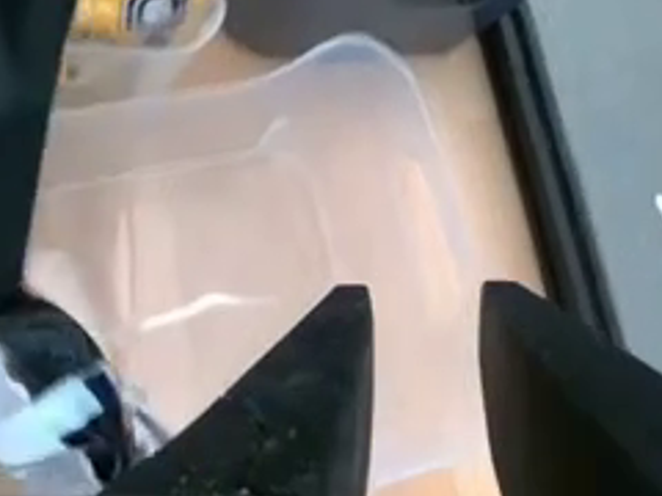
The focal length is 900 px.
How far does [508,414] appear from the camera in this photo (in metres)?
0.094

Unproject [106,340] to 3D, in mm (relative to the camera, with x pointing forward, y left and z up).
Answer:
(314, 78, -31)

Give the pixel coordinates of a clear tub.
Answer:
[274, 174]

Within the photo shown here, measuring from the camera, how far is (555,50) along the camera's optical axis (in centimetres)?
155.6

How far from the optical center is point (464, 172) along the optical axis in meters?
0.388

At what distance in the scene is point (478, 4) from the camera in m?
0.340

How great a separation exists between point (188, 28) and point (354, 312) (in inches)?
6.71

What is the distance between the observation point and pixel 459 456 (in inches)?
13.78

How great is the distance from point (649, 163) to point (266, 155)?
4.403ft

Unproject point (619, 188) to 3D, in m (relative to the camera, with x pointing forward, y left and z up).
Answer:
(1.515, -0.490, 0.103)

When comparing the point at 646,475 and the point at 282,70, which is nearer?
the point at 646,475

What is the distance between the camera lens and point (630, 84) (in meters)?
1.597

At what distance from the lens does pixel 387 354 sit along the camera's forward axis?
0.350 meters

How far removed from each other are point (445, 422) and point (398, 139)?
0.389 feet

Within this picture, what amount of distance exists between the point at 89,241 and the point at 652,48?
153.9 centimetres

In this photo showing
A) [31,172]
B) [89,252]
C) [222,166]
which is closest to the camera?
[31,172]

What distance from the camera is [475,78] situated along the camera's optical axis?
1.327 feet
